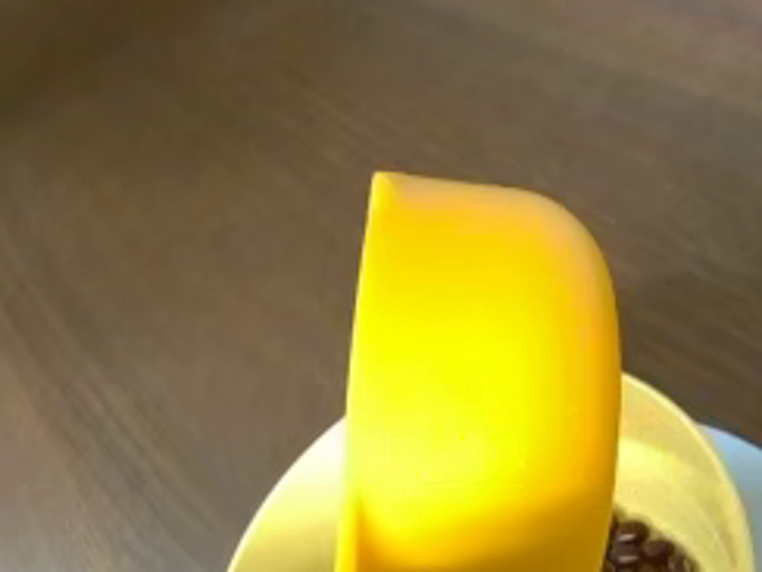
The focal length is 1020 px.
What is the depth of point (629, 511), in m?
0.244
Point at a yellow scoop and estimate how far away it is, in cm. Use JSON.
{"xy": [485, 357], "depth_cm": 10.8}
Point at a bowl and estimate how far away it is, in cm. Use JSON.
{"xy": [672, 489], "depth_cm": 22.1}
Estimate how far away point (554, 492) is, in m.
0.106
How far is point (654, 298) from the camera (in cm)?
33.8
